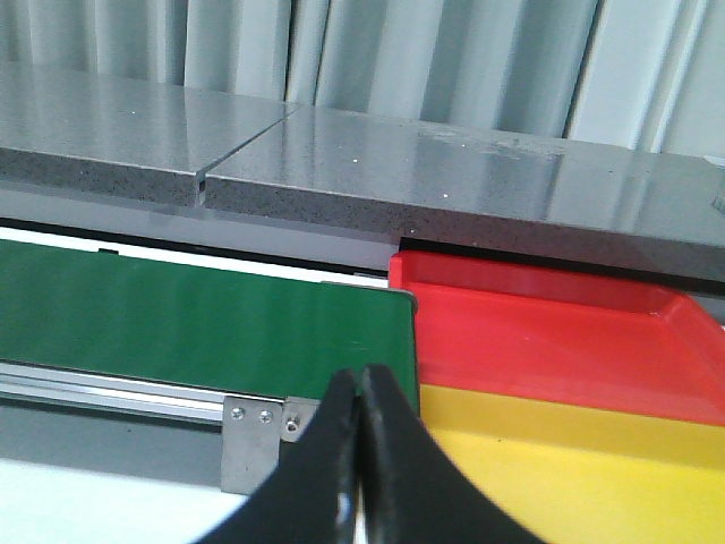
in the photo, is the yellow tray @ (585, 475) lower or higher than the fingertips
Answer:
lower
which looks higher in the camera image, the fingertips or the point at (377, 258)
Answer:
the point at (377, 258)
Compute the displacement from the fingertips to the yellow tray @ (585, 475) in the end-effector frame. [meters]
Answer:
right: 0.147, down: 0.198, forward: 0.206
